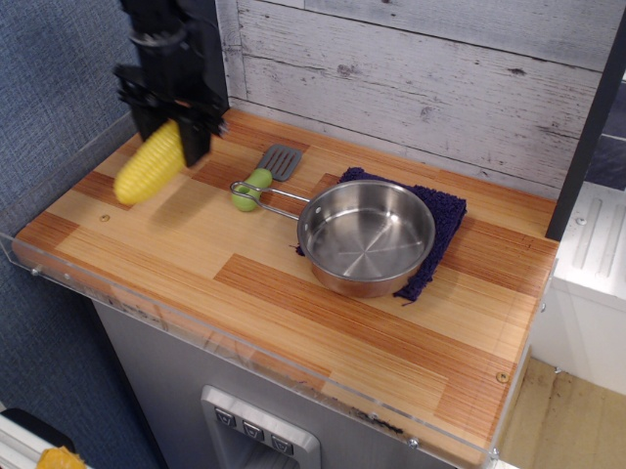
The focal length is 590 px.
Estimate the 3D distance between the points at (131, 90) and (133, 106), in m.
0.020
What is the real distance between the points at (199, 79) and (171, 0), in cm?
7.0
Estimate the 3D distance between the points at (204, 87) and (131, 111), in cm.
6.8
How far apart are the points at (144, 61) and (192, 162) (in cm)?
8.8
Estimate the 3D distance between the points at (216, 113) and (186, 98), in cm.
2.5
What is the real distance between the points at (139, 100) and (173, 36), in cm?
7.3
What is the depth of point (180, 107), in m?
0.473
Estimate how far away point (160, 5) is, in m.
0.405
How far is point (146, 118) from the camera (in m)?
0.486
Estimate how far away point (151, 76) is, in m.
0.449
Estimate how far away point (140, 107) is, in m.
0.475
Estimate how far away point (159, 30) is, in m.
0.419
